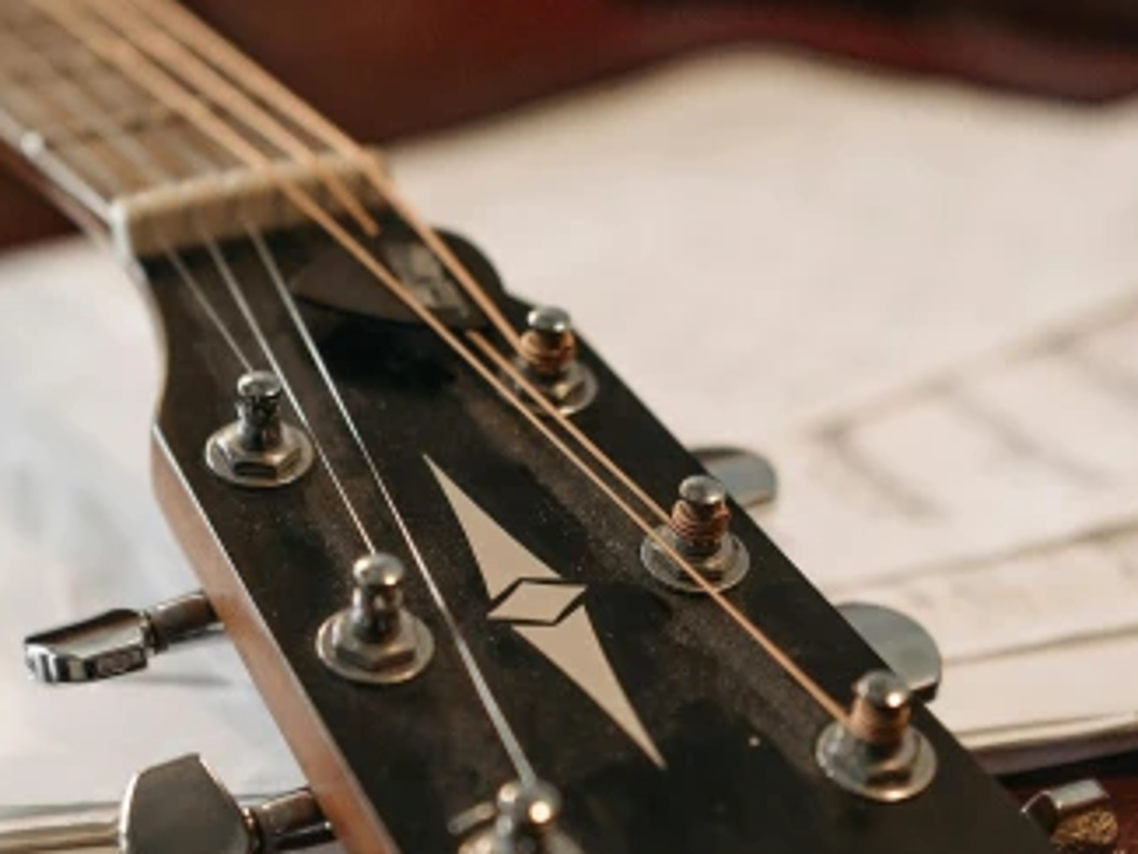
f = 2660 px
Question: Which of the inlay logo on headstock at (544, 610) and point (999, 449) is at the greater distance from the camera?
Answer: point (999, 449)

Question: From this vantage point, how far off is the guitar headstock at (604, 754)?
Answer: approximately 0.335m

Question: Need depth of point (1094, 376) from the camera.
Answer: approximately 0.499m

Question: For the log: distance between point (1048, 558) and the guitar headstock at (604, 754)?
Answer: approximately 0.134m

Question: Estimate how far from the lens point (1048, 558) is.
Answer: approximately 0.441m

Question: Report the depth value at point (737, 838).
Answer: approximately 0.326m

